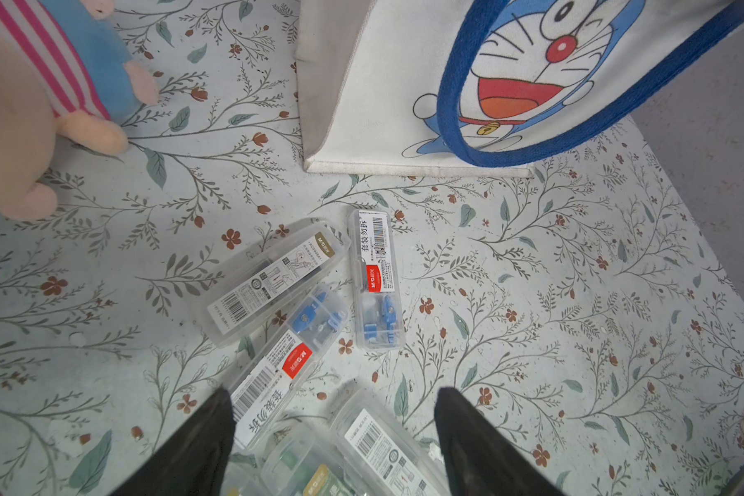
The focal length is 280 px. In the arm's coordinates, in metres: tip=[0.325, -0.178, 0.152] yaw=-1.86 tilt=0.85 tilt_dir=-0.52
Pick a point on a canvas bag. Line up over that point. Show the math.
Canvas bag: pixel (446, 97)
Where the gripper would land: (298, 374)
Error right in the image ≈ 0.075 m
Error up in the image ≈ 0.163 m
Image right, in the arm's axes = (cos(yaw), sin(yaw)) = (cos(-1.86), sin(-1.86)) = (-0.285, -0.958)
Image up, in the arm's axes = (-sin(yaw), cos(yaw)) = (0.958, -0.285)
Move = error right × image right + error up × image up = 0.075 × (-0.285, -0.958) + 0.163 × (0.958, -0.285) = (0.135, -0.118) m
Target = tip + move = (0.325, -0.178) + (0.135, -0.118) = (0.460, -0.296) m
Distance to move = √(0.135² + (-0.118)²) = 0.179 m
Lined up to begin with (within 0.02 m)? 0.179 ≥ 0.02, so no
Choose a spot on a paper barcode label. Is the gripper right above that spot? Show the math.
Paper barcode label: pixel (393, 467)
Where the gripper would land: (298, 374)
Error right in the image ≈ 0.075 m
Error up in the image ≈ -0.062 m
Image right, in the arm's axes = (cos(yaw), sin(yaw)) = (cos(-1.86), sin(-1.86)) = (-0.285, -0.958)
Image up, in the arm's axes = (-sin(yaw), cos(yaw)) = (0.958, -0.285)
Move = error right × image right + error up × image up = 0.075 × (-0.285, -0.958) + (-0.062) × (0.958, -0.285) = (-0.081, -0.054) m
Target = tip + move = (0.325, -0.178) + (-0.081, -0.054) = (0.244, -0.232) m
Distance to move = √((-0.081)² + (-0.054)²) = 0.097 m
Lined up (within 0.02 m)? 0.097 ≥ 0.02, so no
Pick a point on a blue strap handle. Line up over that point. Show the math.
Blue strap handle: pixel (465, 44)
Where the gripper would land: (298, 374)
Error right in the image ≈ 0.069 m
Error up in the image ≈ 0.169 m
Image right, in the arm's axes = (cos(yaw), sin(yaw)) = (cos(-1.86), sin(-1.86)) = (-0.285, -0.958)
Image up, in the arm's axes = (-sin(yaw), cos(yaw)) = (0.958, -0.285)
Move = error right × image right + error up × image up = 0.069 × (-0.285, -0.958) + 0.169 × (0.958, -0.285) = (0.142, -0.114) m
Target = tip + move = (0.325, -0.178) + (0.142, -0.114) = (0.467, -0.292) m
Distance to move = √(0.142² + (-0.114)²) = 0.182 m
Lined up to begin with (within 0.02 m)? 0.182 ≥ 0.02, so no
